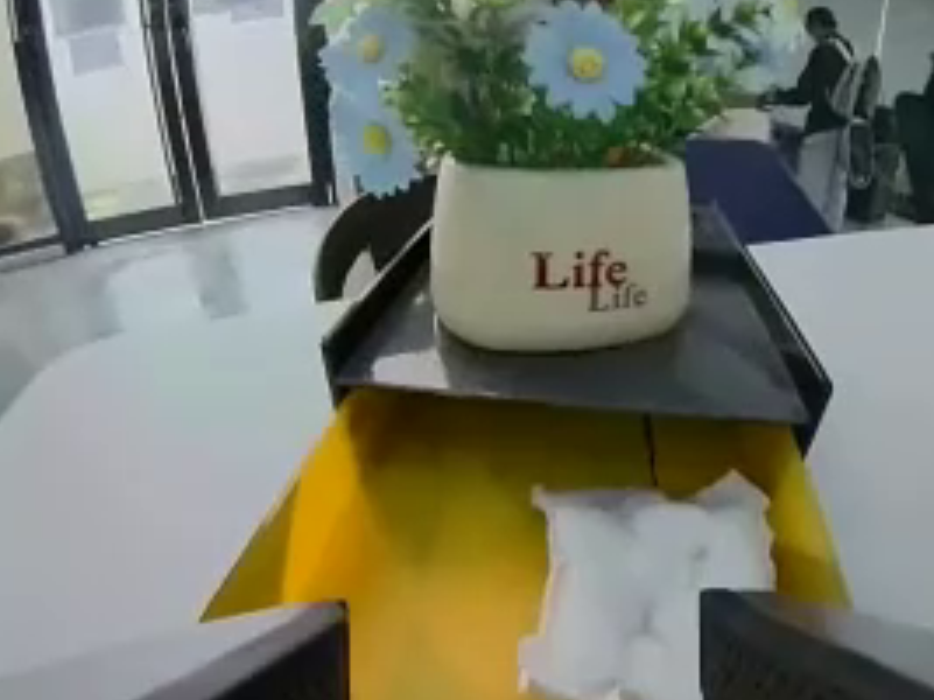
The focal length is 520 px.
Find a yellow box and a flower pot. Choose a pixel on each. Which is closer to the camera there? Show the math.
Yellow box: pixel (414, 656), depth ≈ 17.0 cm
Flower pot: pixel (554, 253), depth ≈ 20.2 cm
Compare the depths: 17.0 < 20.2
Closer to the camera: yellow box
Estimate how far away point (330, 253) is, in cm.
91.5
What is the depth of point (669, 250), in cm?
22.1
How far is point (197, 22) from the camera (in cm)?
233.2
